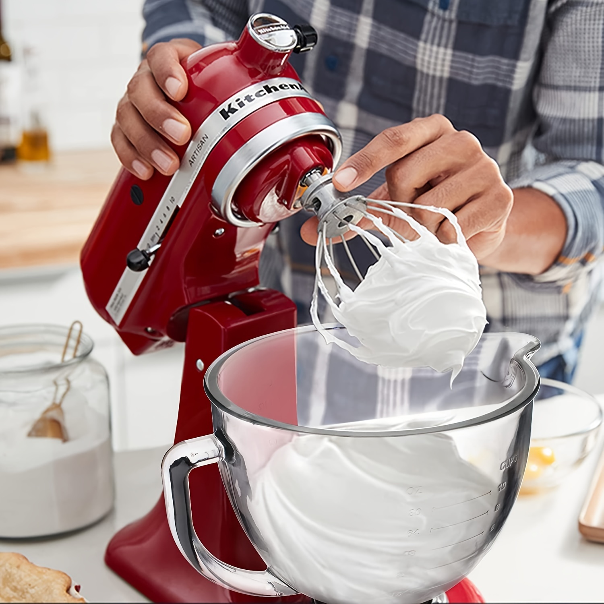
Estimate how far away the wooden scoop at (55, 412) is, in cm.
71.1
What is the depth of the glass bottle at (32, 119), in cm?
205.9
